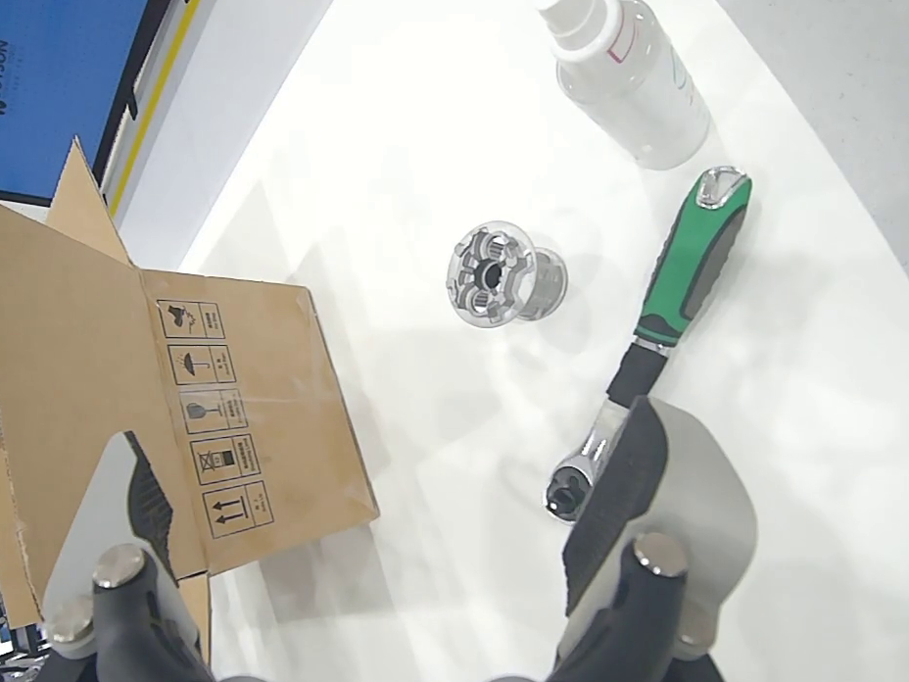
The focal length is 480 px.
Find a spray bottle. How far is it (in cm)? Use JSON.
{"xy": [632, 79], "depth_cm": 17.1}
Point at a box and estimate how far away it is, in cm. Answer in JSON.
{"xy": [220, 375], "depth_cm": 36.9}
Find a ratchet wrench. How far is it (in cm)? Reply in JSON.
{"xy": [687, 257], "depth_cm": 21.7}
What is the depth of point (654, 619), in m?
0.067
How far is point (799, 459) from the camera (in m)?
0.215
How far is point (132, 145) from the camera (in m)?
2.474
